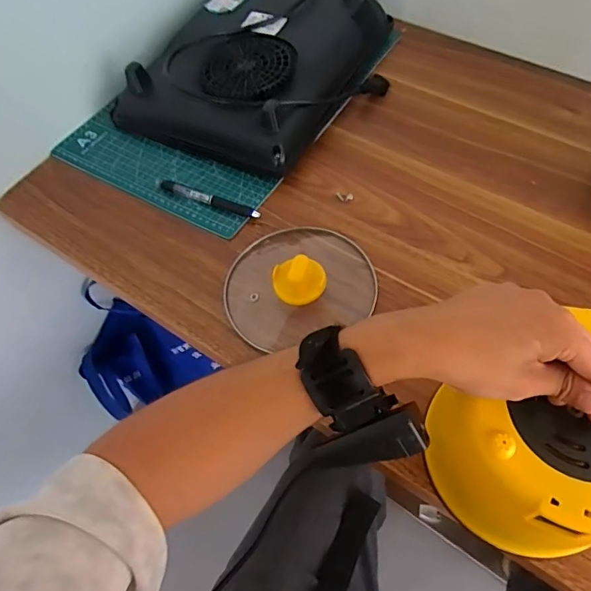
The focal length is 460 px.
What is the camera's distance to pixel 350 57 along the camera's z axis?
0.64 meters

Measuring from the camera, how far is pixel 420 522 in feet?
3.19

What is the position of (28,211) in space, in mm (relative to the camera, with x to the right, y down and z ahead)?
(-330, -102, 601)

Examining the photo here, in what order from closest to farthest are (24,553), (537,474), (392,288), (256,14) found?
(24,553) → (537,474) → (392,288) → (256,14)

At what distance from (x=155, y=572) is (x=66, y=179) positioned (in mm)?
519

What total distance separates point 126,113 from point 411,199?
40.2 centimetres

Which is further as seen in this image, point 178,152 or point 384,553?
point 384,553

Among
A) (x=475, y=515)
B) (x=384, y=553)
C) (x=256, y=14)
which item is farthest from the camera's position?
(x=384, y=553)

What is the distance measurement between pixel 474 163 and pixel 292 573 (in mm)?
539

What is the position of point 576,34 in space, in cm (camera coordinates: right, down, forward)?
(40.0, -36.8, 65.7)

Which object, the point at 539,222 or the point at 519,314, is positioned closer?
the point at 519,314

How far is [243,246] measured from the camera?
1.769 feet

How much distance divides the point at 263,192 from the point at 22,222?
0.979 feet

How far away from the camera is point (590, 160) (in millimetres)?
563

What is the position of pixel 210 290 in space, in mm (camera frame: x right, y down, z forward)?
(-93, -4, 514)

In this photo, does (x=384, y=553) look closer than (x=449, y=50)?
No

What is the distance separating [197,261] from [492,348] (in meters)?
0.37

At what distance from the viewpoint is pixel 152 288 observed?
0.52 m

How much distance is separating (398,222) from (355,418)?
31.1 cm

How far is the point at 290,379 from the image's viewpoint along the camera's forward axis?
26.9 cm

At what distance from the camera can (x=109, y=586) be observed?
0.24 metres

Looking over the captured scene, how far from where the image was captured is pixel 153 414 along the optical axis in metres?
0.29

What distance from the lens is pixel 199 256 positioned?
1.765ft
